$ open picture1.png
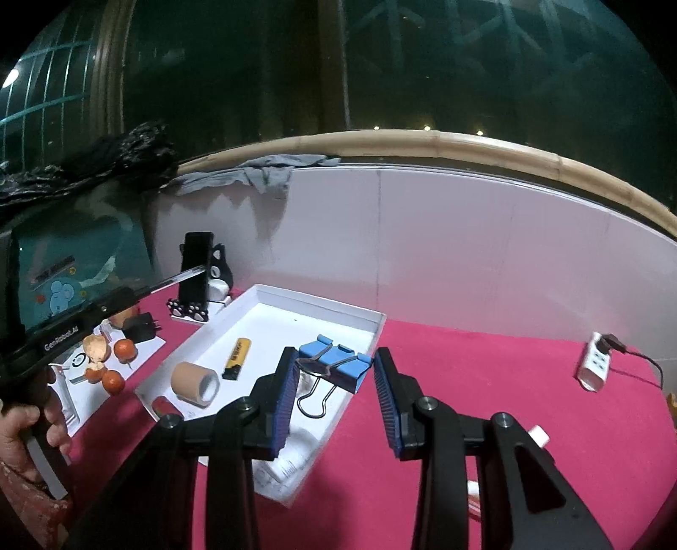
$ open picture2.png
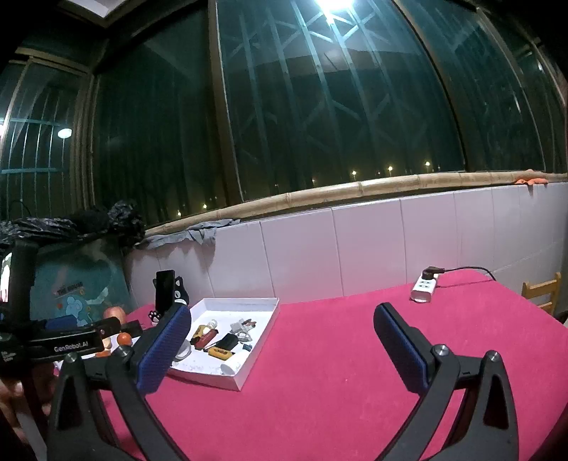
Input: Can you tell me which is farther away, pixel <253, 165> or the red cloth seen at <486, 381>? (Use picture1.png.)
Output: Pixel <253, 165>.
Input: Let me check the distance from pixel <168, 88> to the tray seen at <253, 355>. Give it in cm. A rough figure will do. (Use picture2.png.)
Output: Approximately 112 cm.
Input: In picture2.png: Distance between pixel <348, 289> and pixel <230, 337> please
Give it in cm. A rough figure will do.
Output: Approximately 35 cm.
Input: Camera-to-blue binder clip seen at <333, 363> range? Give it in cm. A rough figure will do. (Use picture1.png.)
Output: Approximately 11 cm.
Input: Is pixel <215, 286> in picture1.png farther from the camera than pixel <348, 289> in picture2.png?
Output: No.
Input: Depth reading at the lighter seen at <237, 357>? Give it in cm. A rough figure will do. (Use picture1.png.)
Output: Approximately 35 cm.
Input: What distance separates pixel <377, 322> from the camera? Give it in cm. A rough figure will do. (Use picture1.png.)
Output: Approximately 41 cm.
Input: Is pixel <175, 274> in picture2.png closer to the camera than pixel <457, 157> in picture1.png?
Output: No.
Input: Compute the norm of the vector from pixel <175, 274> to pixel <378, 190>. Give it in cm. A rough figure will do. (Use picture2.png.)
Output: Approximately 69 cm.
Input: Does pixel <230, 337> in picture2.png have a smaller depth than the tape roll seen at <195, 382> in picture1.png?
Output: No.
